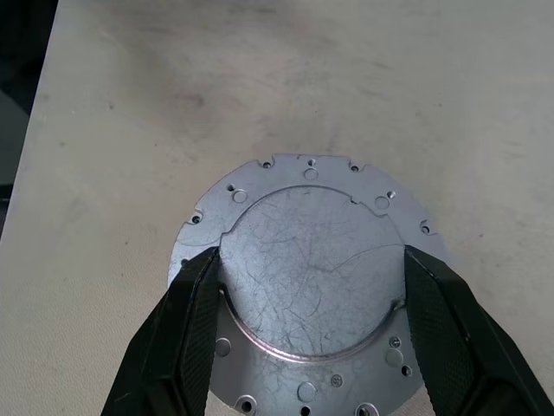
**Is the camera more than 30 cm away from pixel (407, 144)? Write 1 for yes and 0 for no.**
0

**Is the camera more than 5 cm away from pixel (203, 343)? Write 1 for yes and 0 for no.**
1

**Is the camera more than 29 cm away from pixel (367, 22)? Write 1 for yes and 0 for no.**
0

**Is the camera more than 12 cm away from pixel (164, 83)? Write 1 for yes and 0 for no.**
1

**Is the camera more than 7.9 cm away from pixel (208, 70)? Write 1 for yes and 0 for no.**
1

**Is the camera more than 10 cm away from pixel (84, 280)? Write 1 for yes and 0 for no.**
1

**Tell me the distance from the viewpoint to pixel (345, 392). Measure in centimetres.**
8.7

